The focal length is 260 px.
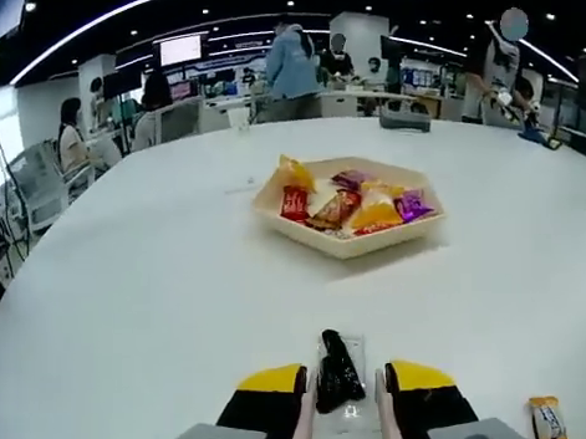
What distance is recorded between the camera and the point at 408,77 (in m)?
4.302

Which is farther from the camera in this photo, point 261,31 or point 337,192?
point 261,31

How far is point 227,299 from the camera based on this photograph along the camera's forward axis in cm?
20.1

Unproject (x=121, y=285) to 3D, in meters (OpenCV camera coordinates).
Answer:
(-0.182, 0.062, 0.225)

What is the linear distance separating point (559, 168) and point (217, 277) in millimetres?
941

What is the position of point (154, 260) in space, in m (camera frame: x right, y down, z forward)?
(-0.153, 0.040, 0.257)

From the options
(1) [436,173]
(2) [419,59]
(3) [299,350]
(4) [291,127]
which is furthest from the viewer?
(2) [419,59]

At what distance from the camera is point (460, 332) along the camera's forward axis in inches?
5.62

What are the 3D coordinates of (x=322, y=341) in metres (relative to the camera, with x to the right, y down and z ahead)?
(0.017, 0.077, 0.154)

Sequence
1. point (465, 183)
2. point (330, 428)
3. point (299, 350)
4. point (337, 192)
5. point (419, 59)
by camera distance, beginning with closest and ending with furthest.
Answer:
point (330, 428) < point (299, 350) < point (337, 192) < point (465, 183) < point (419, 59)

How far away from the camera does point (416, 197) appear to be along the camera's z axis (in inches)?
10.72

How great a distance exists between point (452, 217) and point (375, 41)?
5625 millimetres

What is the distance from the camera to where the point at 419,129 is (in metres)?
0.722

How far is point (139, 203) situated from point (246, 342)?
0.358 meters

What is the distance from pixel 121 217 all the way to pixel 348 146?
477 mm

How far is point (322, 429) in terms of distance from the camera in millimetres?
106

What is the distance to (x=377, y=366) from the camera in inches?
5.34

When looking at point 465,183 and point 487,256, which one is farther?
point 465,183

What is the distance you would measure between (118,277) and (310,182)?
246 mm

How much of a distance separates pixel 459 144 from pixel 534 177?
9.34 inches

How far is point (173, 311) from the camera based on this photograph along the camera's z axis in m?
0.193

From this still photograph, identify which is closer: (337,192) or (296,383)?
(296,383)

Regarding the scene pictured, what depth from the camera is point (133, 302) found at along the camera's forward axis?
20.3 cm
